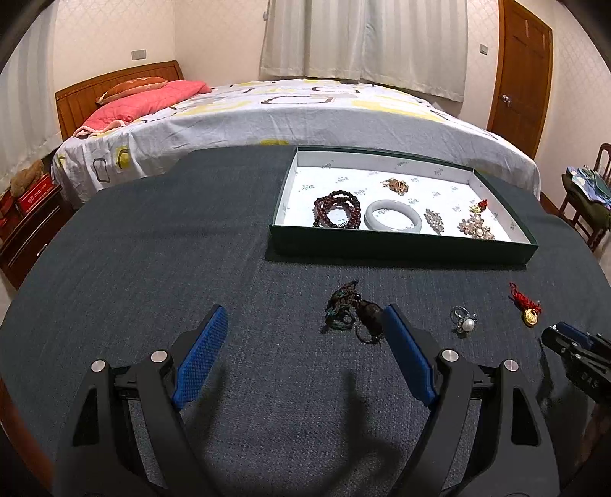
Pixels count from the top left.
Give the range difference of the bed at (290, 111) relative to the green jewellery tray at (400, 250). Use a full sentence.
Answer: How much farther the bed at (290, 111) is than the green jewellery tray at (400, 250) from the camera: 0.301 m.
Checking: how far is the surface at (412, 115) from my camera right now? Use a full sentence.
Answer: The z-distance from the camera to the surface at (412, 115) is 0.477 m.
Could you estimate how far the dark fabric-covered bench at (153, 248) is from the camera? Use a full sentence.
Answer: Judging by eye, the dark fabric-covered bench at (153, 248) is 0.232 m from the camera.
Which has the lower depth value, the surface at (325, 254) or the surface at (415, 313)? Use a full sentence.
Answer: When the surface at (325, 254) and the surface at (415, 313) are compared by distance to the camera, the closer is the surface at (415, 313).
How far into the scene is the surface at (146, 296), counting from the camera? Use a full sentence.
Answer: Seen from the camera, the surface at (146, 296) lies at a depth of 0.184 m.
